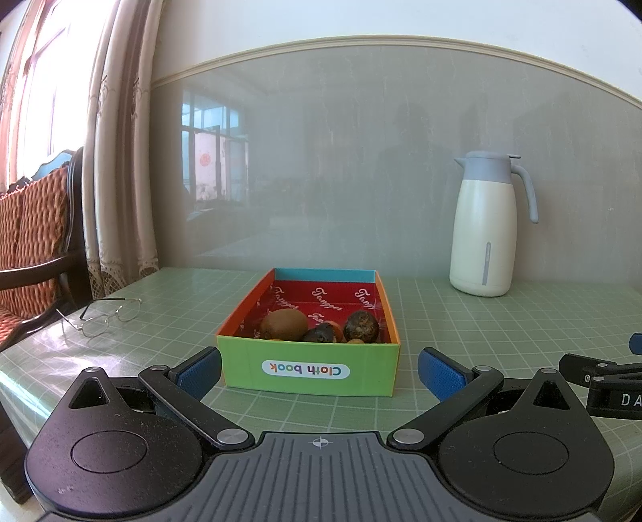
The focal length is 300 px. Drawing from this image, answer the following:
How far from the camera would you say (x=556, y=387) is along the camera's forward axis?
6.8 cm

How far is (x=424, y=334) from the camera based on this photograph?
1.250ft

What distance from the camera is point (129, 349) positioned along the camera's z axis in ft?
1.059

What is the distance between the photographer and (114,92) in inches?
20.45

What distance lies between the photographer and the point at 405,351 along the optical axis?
342 mm

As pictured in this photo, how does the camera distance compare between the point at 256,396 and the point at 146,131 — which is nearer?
the point at 256,396

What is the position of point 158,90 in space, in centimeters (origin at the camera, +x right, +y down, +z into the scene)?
(-45.7, -52.9, 63.5)

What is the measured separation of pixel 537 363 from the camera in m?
0.281

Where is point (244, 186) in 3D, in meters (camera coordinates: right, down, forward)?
(-0.175, -0.213, 0.661)

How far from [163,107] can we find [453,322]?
2.827 feet

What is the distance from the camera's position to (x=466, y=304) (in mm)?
464

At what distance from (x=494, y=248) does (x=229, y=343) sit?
17.86 inches

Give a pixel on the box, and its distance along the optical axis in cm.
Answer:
(309, 366), 25.3 cm

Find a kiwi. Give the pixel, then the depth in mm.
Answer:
(284,324), 321 mm

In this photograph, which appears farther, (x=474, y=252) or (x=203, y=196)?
(x=203, y=196)

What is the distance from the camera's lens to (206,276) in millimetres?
631

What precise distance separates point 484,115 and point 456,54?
0.159 meters

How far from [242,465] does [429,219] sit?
0.620 metres

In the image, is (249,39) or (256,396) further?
(249,39)
